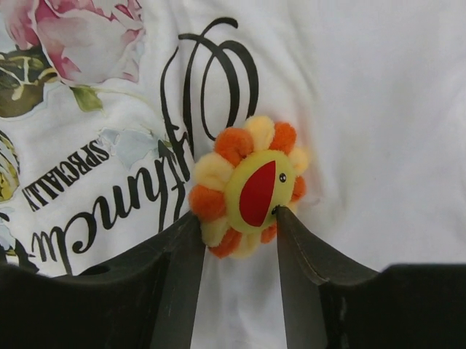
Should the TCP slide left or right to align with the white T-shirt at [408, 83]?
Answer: Easy: right.
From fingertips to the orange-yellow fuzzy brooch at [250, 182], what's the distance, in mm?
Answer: About 24 millimeters from the orange-yellow fuzzy brooch at [250, 182].
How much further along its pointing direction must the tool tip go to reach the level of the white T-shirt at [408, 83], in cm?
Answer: Approx. 5.1 centimeters.
